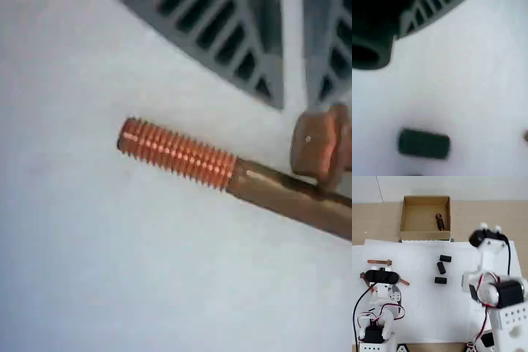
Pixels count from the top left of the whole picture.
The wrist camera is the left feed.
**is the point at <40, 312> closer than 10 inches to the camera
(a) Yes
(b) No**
a

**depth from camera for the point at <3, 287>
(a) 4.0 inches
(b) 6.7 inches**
b

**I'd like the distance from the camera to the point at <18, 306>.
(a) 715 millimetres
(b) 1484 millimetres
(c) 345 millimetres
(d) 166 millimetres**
d

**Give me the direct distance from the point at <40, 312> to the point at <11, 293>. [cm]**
1.9 centimetres

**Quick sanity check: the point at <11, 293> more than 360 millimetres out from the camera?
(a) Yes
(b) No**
b

